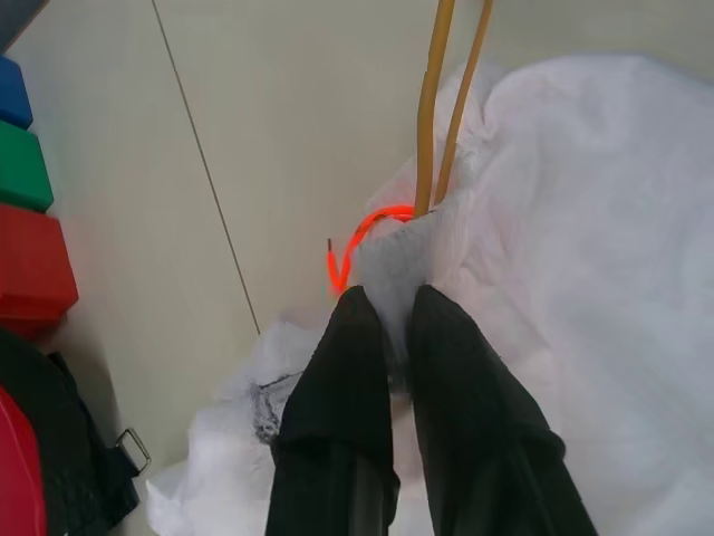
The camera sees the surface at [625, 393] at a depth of 19.9 cm.
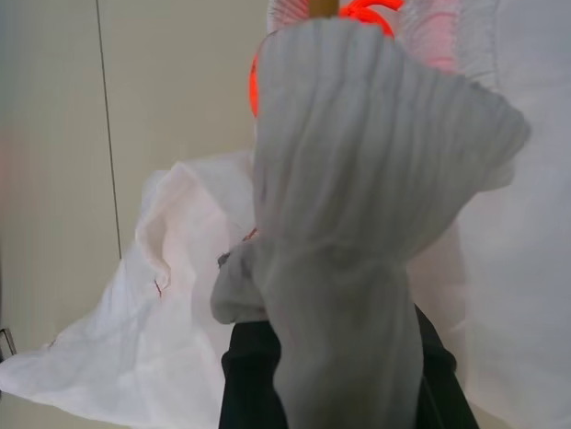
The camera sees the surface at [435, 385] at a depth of 6.2 cm.
